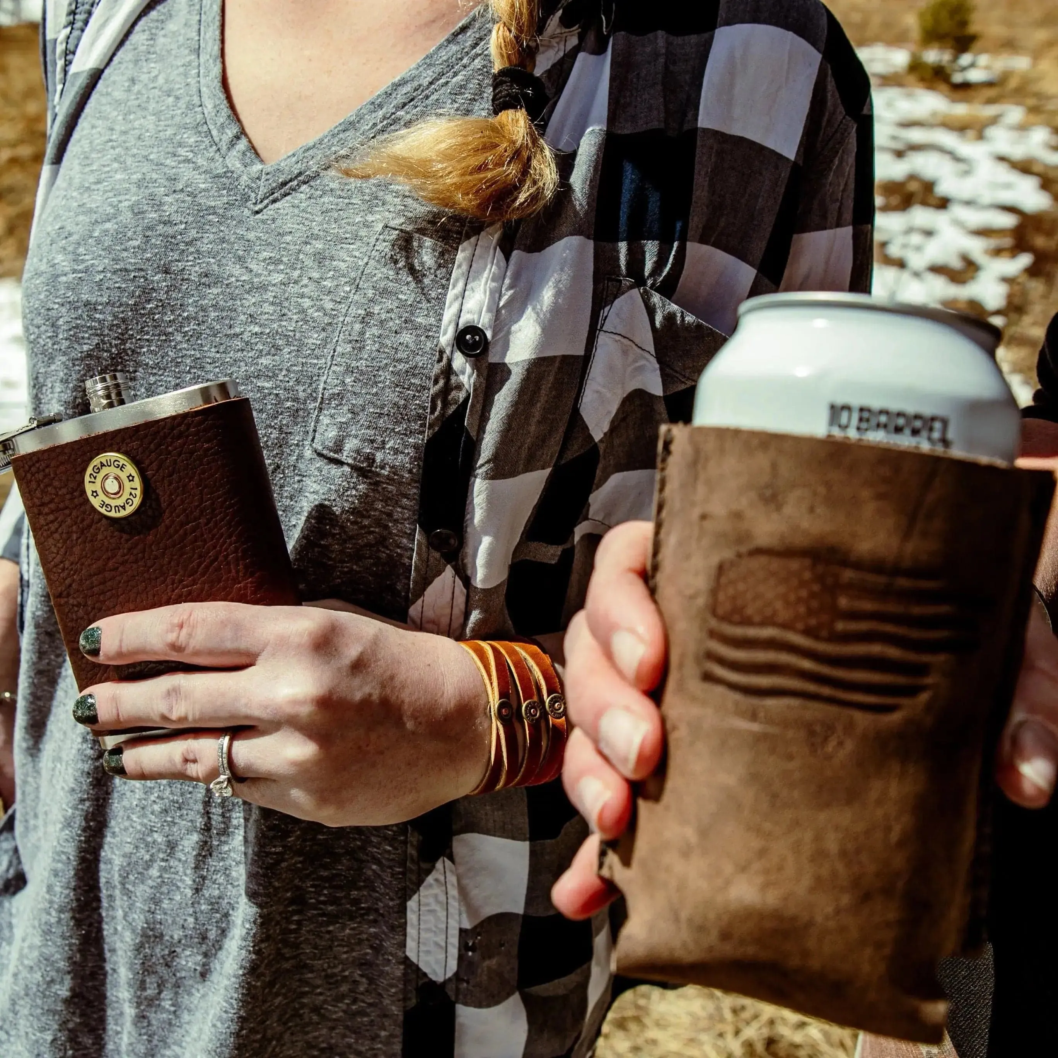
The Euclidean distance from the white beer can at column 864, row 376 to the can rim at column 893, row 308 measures 0.7 in.
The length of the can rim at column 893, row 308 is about 2.3 in.
